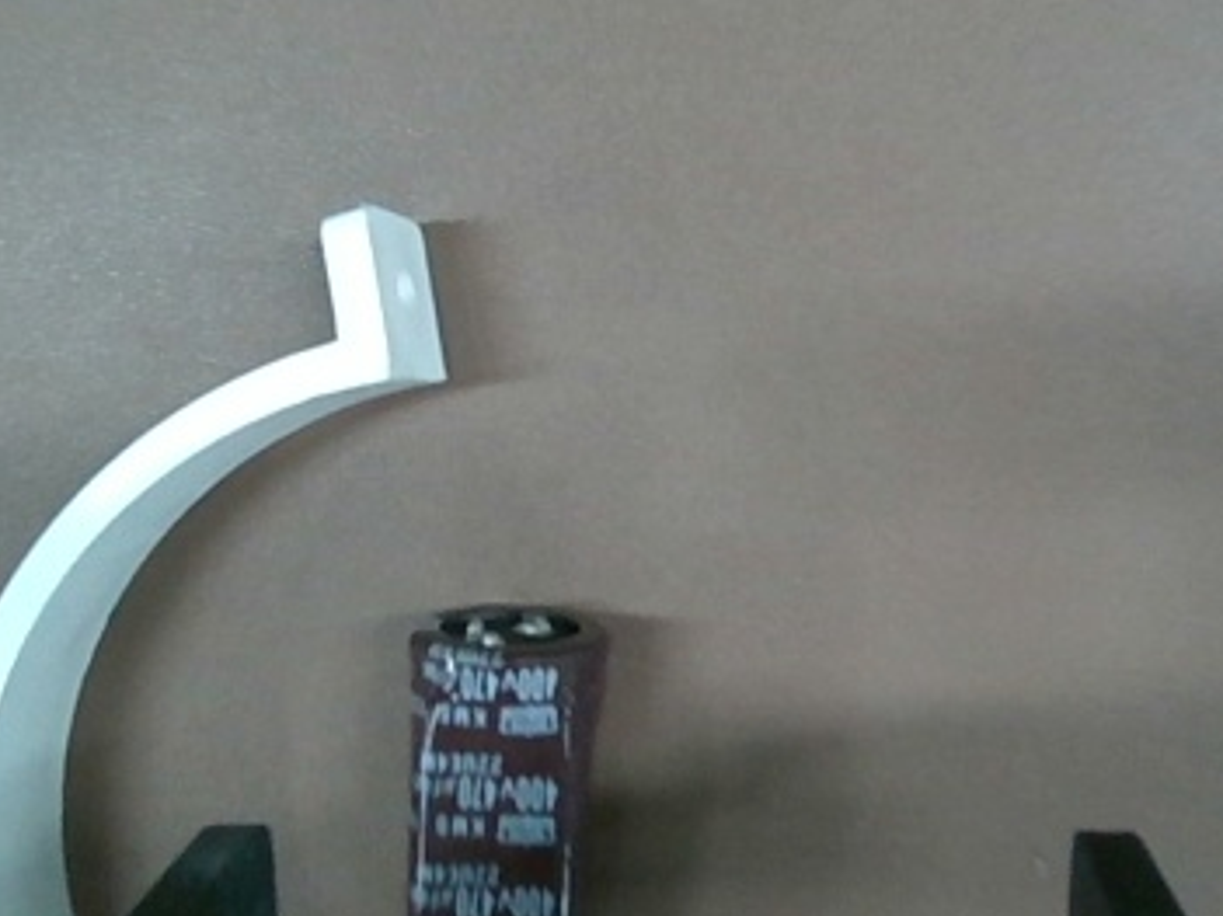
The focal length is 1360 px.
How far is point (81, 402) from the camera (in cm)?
21.8
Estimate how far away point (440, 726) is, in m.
0.190
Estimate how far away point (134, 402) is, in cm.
21.7
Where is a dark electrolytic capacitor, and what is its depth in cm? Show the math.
Pixel: (510, 677)
Edge pixels: (413, 833), (584, 838)
Apparent size = sqrt((584 - 413)^2 + (838 - 833)^2) = 171 px
True size: about 2.4 cm
Distance = focal length * true size / apparent size = 1360 * 2.4 / 171 = 19.1 cm
